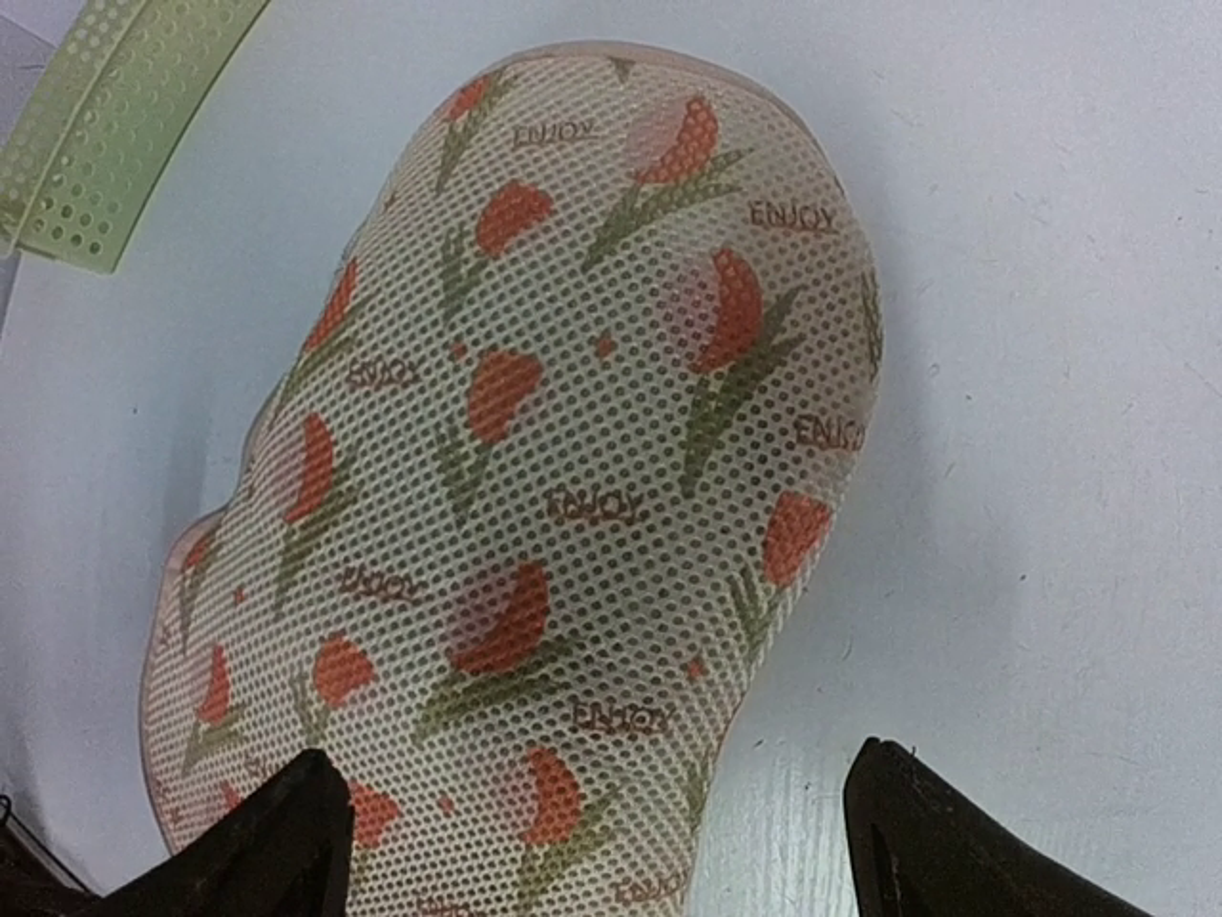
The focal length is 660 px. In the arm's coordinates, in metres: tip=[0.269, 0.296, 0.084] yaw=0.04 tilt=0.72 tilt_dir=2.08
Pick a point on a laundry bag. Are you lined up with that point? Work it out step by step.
Laundry bag: at (554, 478)
Going straight down, the gripper lands at: (675, 727)
Error right in the picture ~ -0.025 m
Error up in the picture ~ 0.055 m
Picture right, in the arm's axes = (cos(yaw), sin(yaw)) = (cos(0.04), sin(0.04)) = (0.999, 0.040)
Picture up, in the arm's axes = (-sin(yaw), cos(yaw)) = (-0.040, 0.999)
Move = error right * picture right + error up * picture up = -0.025 * (0.999, 0.040) + 0.055 * (-0.040, 0.999) = (-0.027, 0.054) m
New position = tip + move = (0.269, 0.296) + (-0.027, 0.054) = (0.242, 0.350) m
Distance to move = sqrt((-0.027)**2 + 0.054**2) = 0.060 m
Lined up (within 0.02 m)? 0.060 >= 0.02, so no
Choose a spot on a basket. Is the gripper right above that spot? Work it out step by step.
Basket: at (115, 134)
Going straight down, the gripper lands at: (675, 727)
Error right in the picture ~ -0.337 m
Error up in the picture ~ 0.290 m
Picture right, in the arm's axes = (cos(yaw), sin(yaw)) = (cos(0.04), sin(0.04)) = (0.999, 0.040)
Picture up, in the arm's axes = (-sin(yaw), cos(yaw)) = (-0.040, 0.999)
Move = error right * picture right + error up * picture up = -0.337 * (0.999, 0.040) + 0.290 * (-0.040, 0.999) = (-0.348, 0.276) m
New position = tip + move = (0.269, 0.296) + (-0.348, 0.276) = (-0.079, 0.572) m
Distance to move = sqrt((-0.348)**2 + 0.276**2) = 0.444 m
Lined up (within 0.02 m)? 0.444 >= 0.02, so no
